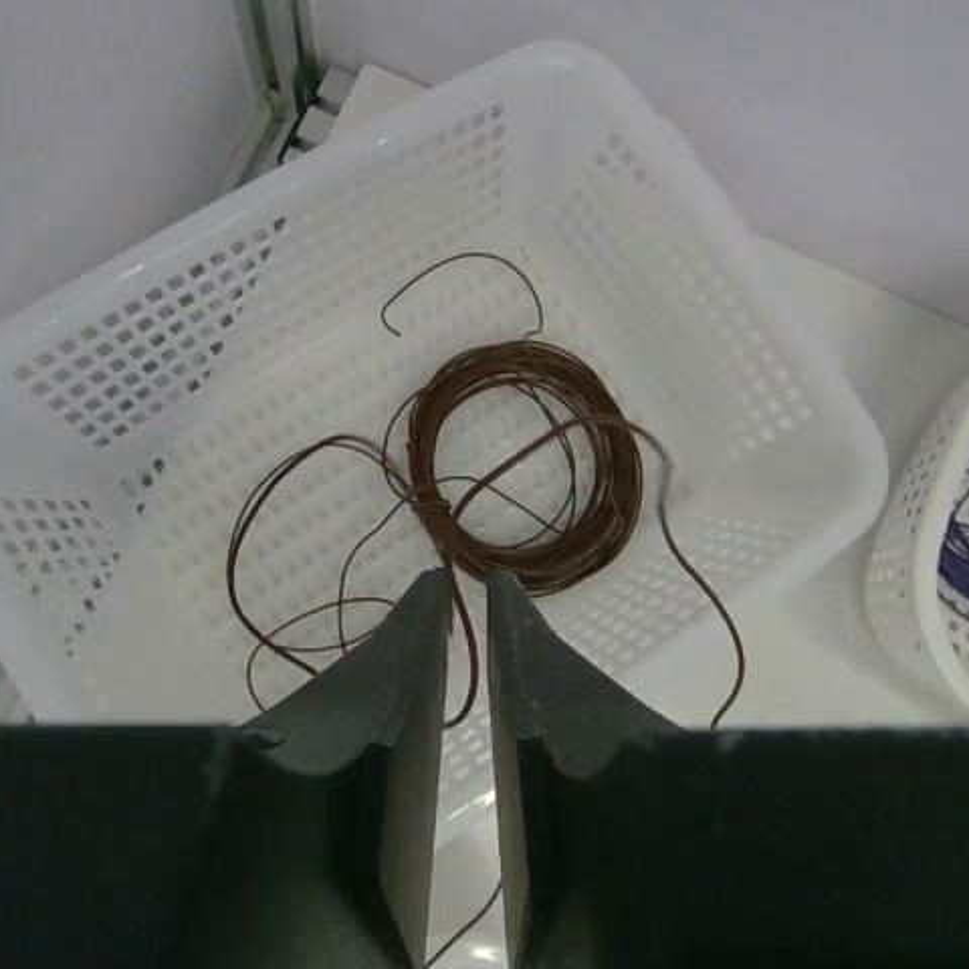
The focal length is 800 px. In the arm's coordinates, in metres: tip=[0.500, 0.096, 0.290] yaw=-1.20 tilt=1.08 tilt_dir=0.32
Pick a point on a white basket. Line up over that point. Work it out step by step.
White basket: pixel (89, 445)
Spot straight below the gripper: (422, 627)
Offset right in the picture ≈ -0.165 m
Offset up in the picture ≈ 0.087 m
Picture right, in the arm's axes = (cos(yaw), sin(yaw)) = (cos(-1.20), sin(-1.20)) = (0.362, -0.932)
Picture up, in the arm's axes = (-sin(yaw), cos(yaw)) = (0.932, 0.362)
Move = offset right * picture right + offset up * picture up = -0.165 * (0.362, -0.932) + 0.087 * (0.932, 0.362) = (0.021, 0.185) m
Target = tip + move = (0.500, 0.096) + (0.021, 0.185) = (0.521, 0.281) m
Length of the move = sqrt(0.021^2 + 0.185^2) = 0.186 m
Already lined up (within 0.02 m)? 0.186 >= 0.02, so no
